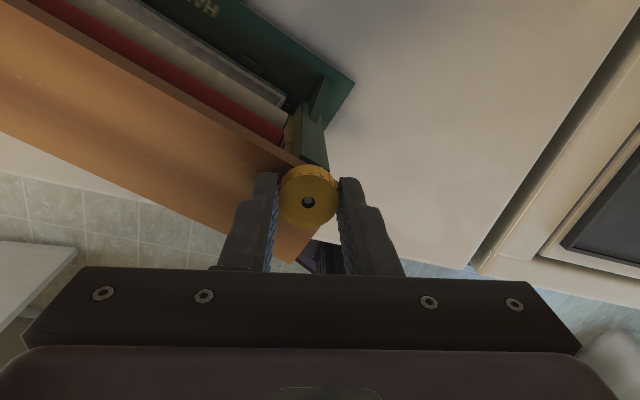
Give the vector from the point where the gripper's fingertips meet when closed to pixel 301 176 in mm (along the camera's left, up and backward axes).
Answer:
(2, 7, 17)

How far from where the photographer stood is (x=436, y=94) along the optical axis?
1.031ft

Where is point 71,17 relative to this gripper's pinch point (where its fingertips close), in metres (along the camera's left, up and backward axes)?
(0.131, 0.097, -0.010)

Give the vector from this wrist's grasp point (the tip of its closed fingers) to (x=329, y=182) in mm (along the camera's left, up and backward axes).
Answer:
(-11, 4, 14)

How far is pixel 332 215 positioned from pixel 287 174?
0.030 meters

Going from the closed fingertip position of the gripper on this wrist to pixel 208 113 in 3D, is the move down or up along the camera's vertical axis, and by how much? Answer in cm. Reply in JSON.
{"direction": "up", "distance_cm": 3.8}

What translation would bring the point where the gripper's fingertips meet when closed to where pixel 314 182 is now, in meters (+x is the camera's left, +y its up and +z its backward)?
(-0.004, 0.004, 0.015)

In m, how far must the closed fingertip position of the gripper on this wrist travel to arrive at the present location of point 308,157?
0.024

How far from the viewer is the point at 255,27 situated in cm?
26.9

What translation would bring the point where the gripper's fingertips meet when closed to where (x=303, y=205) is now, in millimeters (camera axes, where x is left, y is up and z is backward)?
(2, -7, 7)

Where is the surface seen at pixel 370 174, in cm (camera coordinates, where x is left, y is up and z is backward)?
(-5.7, 2.9, -35.5)

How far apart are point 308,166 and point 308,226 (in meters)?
0.031

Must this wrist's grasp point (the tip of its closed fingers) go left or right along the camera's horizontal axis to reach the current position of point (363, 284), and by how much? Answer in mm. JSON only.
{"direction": "right", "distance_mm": 17}

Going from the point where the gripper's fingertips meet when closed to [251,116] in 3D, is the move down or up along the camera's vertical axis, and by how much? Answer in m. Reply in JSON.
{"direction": "up", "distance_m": 0.051}

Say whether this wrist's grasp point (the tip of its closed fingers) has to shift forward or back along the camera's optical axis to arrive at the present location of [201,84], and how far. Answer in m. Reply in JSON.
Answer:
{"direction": "forward", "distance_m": 0.038}

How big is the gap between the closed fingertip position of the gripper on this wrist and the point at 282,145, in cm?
6.7

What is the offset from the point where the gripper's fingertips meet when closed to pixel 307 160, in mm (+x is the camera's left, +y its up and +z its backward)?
(1, 18, -13)

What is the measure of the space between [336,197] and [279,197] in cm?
2.8

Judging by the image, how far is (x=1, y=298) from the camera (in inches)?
46.81

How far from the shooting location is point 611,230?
396mm
